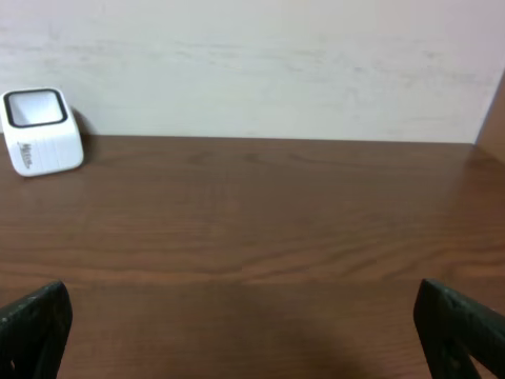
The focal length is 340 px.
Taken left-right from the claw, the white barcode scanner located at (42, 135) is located 25.8 cm to the left.
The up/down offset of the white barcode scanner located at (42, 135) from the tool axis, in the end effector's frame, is 5.0 cm down.
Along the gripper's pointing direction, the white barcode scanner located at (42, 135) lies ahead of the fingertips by 35.7 cm.
